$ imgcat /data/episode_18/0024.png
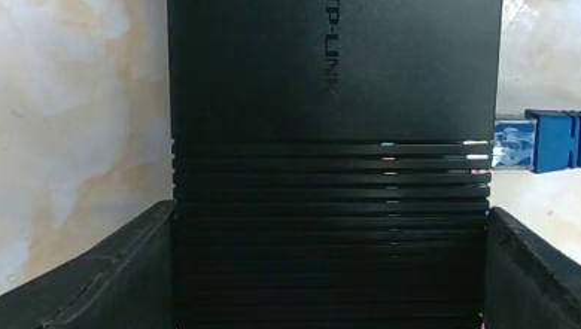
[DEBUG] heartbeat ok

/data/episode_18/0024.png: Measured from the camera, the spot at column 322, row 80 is 12.8 centimeters away.
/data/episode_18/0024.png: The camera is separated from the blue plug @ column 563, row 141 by 14.3 centimeters.
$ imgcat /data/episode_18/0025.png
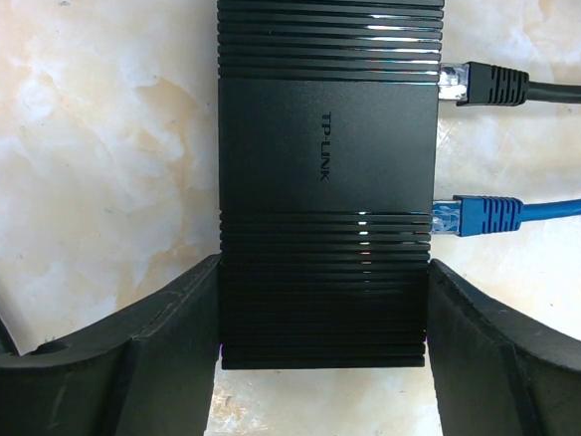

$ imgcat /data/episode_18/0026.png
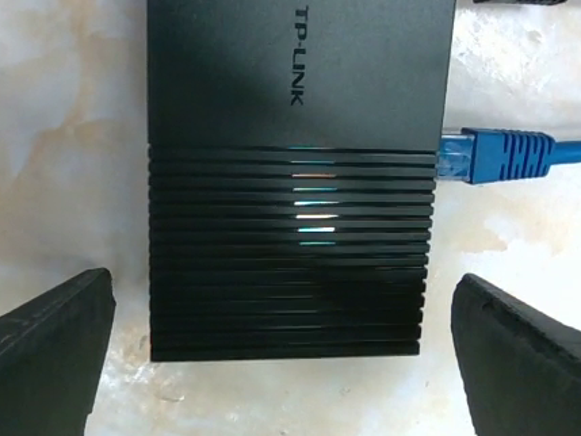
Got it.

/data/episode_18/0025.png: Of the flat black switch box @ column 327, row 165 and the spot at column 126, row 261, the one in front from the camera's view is the flat black switch box @ column 327, row 165.
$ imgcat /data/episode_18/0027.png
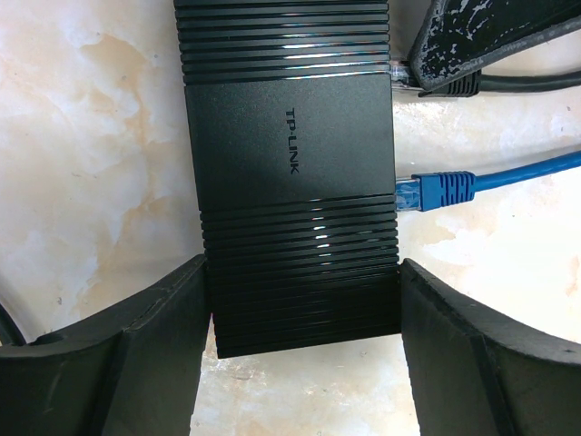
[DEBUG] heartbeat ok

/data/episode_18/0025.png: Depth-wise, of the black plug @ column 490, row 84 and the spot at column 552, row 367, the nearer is the spot at column 552, row 367.
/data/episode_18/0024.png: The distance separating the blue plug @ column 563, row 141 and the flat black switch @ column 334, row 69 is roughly 5.7 centimeters.
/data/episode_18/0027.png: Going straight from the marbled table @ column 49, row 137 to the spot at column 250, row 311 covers 9.4 centimeters.
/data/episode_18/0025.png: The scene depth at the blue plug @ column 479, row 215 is 13.9 centimeters.
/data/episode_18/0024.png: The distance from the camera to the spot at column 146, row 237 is 12.3 centimeters.
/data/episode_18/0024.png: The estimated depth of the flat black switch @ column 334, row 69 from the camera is 12.8 centimeters.
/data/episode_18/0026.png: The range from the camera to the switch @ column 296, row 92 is 12.4 centimeters.
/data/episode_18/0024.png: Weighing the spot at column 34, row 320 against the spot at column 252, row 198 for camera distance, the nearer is the spot at column 34, row 320.
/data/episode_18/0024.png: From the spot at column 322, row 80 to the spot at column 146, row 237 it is 4.5 centimeters.
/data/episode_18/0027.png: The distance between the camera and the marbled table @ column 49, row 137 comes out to 14.1 centimeters.
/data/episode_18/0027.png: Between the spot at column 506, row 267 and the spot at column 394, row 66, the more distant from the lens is the spot at column 506, row 267.
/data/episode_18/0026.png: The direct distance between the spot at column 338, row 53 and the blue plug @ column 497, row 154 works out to 5.0 centimeters.
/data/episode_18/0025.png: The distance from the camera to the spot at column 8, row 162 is 15.3 centimeters.
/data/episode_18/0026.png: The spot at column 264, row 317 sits 13.5 centimeters from the camera.
